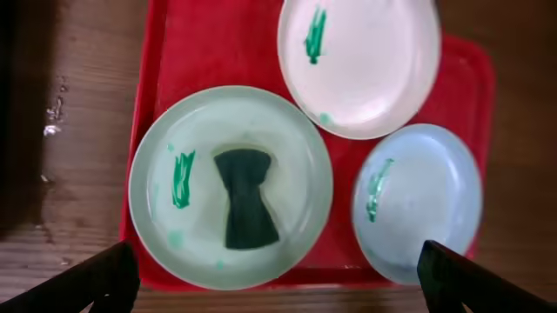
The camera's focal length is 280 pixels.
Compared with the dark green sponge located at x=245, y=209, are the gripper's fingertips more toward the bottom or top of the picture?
Bottom
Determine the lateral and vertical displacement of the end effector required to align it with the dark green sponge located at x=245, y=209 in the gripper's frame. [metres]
Left 0.029 m / down 0.079 m
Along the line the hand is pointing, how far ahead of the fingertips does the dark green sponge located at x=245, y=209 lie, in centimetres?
13.4 cm
